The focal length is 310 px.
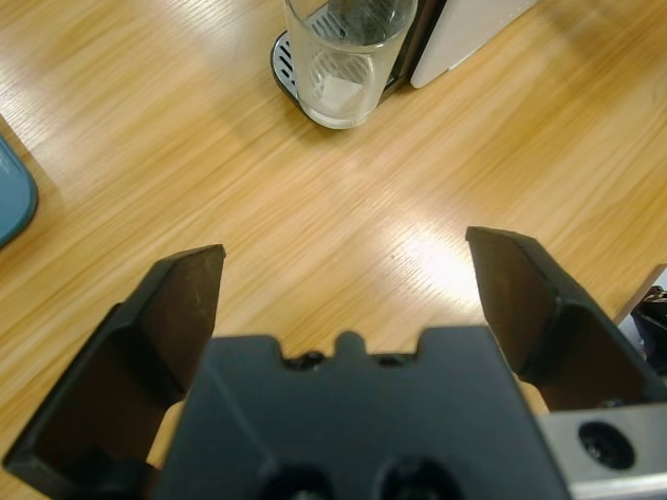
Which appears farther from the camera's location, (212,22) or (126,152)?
(212,22)

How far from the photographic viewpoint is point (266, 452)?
42 mm

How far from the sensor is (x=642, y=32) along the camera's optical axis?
32.4 centimetres

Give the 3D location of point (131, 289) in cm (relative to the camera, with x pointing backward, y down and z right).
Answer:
(-23.9, 3.0, -15.2)

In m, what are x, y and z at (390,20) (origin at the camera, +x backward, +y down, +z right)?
(-0.200, -0.141, 0.035)

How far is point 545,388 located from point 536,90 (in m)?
0.32

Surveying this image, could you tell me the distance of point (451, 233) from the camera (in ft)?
0.89

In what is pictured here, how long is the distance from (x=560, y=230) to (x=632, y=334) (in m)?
0.11

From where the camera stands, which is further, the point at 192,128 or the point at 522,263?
the point at 192,128

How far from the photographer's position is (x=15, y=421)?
8.51 inches

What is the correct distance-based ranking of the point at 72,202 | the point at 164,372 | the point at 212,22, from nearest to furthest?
the point at 164,372 → the point at 72,202 → the point at 212,22

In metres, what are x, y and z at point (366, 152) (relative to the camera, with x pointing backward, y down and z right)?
(-0.273, -0.083, 0.028)

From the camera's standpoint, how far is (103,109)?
25.8cm

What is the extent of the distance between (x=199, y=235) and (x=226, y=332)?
0.259 feet

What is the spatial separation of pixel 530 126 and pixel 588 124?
0.06 m

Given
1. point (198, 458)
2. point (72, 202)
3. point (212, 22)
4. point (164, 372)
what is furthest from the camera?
point (212, 22)

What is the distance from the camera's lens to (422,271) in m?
0.26

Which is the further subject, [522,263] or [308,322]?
[308,322]

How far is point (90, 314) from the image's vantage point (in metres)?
0.23

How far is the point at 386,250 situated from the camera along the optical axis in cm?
26.2

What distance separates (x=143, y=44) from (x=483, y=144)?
0.988 ft

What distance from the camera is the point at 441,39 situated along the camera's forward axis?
0.23 metres

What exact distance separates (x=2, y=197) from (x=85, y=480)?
0.28 meters
